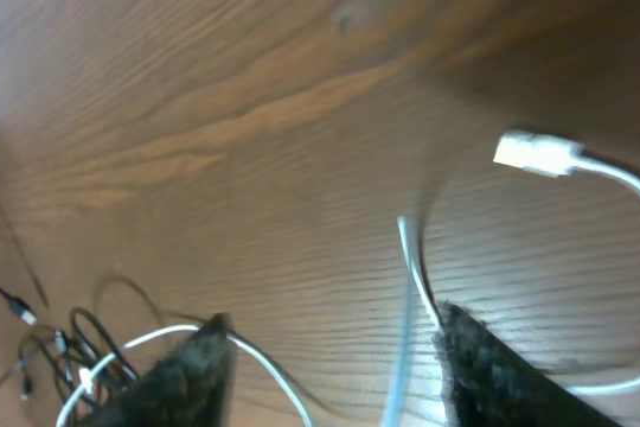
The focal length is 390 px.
How far am I from the white plug at [545, 154], measured at the fingertips, in metres? No need to be exact.
Answer: Measured from the fingertips, the white plug at [545, 154] is 0.13m away.
